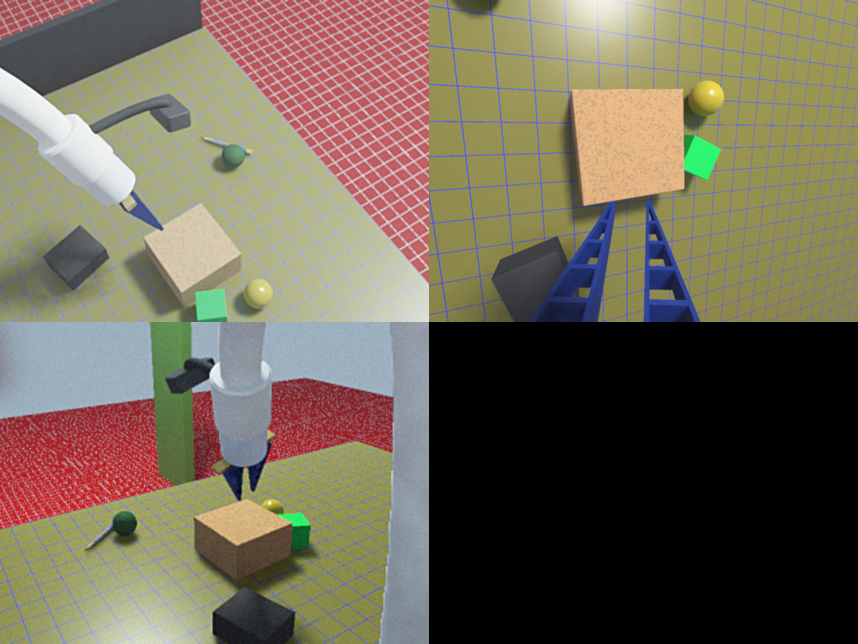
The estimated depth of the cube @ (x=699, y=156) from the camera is 10.8 inches.
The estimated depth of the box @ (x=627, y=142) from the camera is 8.8 inches.
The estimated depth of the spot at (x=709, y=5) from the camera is 11.6 inches.
